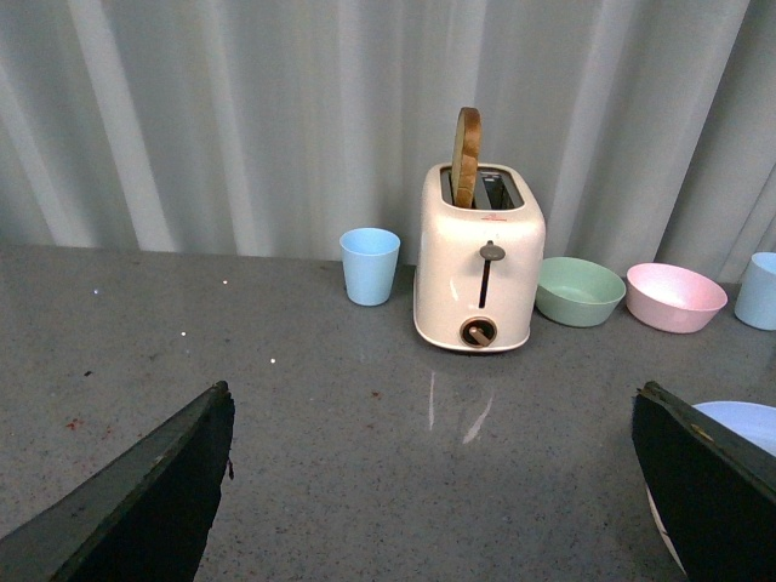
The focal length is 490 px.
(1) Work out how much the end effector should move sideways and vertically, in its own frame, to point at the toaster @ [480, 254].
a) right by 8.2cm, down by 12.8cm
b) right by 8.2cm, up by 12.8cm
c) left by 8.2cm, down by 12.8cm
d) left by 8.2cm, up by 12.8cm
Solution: a)
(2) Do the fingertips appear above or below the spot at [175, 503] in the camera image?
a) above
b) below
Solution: a)
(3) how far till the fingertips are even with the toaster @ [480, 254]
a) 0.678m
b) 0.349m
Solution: b)
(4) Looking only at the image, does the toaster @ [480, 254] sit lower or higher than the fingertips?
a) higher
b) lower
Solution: a)
